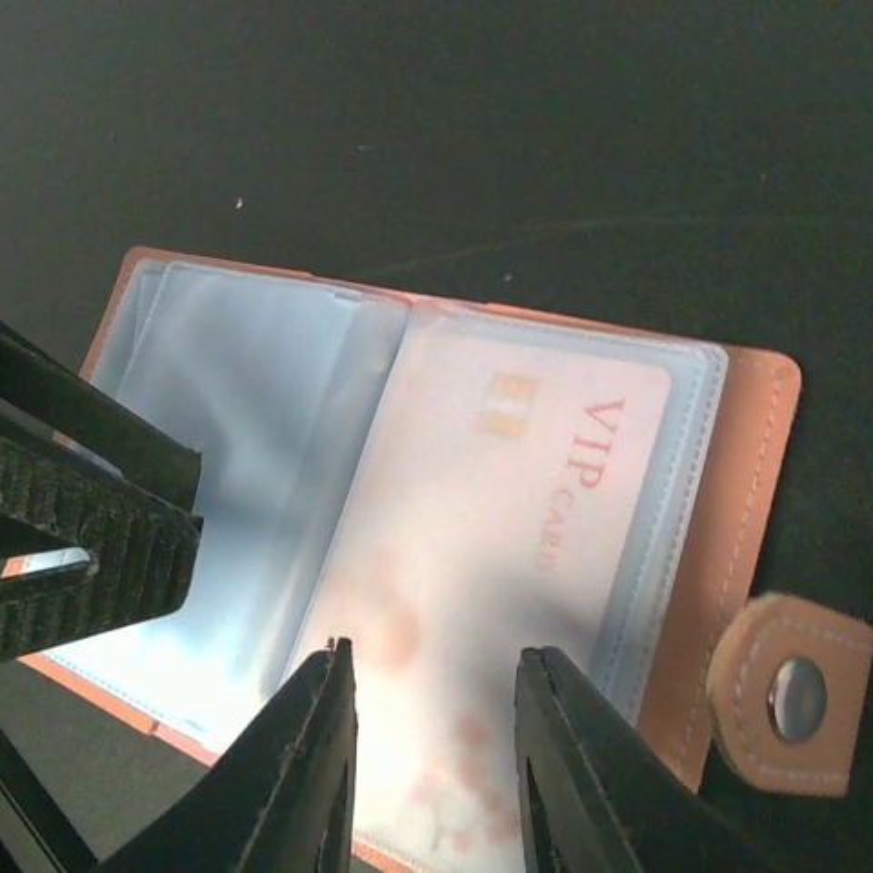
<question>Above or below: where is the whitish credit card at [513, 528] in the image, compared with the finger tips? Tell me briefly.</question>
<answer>In the image, the whitish credit card at [513, 528] is above the finger tips.</answer>
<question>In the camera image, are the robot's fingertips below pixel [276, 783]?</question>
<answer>No.</answer>
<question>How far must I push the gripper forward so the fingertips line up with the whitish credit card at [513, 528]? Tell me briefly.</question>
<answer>Roughly 3.1 centimetres.</answer>
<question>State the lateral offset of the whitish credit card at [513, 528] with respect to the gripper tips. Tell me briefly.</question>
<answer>For the whitish credit card at [513, 528]: 1.3 centimetres to the right.</answer>
